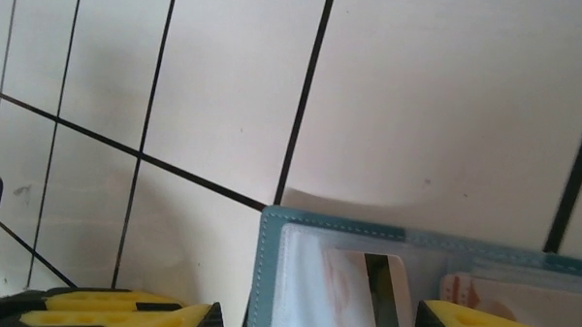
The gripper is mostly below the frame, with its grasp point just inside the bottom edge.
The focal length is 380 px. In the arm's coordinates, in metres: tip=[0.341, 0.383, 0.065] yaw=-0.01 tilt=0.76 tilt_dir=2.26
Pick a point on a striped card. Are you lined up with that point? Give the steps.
Striped card: at (383, 317)
Where the gripper would land, going straight down: (380, 294)
Error right in the image ≈ 0.001 m
Error up in the image ≈ -0.007 m
Image right, in the arm's axes = (cos(yaw), sin(yaw)) = (cos(-0.01), sin(-0.01)) = (1.000, -0.010)
Image up, in the arm's axes = (-sin(yaw), cos(yaw)) = (0.010, 1.000)
Move = error right × image right + error up × image up = 0.001 × (1.000, -0.010) + (-0.007) × (0.010, 1.000) = (0.001, -0.007) m
Target = tip + move = (0.341, 0.383) + (0.001, -0.007) = (0.342, 0.376) m
Length of the move = √(0.001² + (-0.007)²) = 0.007 m
Lined up (within 0.02 m)? 0.007 < 0.02, so yes
